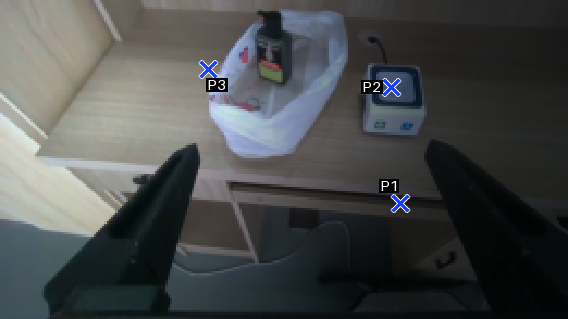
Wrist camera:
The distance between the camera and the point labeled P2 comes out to 511 mm.
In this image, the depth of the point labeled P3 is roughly 634 mm.
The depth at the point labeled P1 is 538 mm.
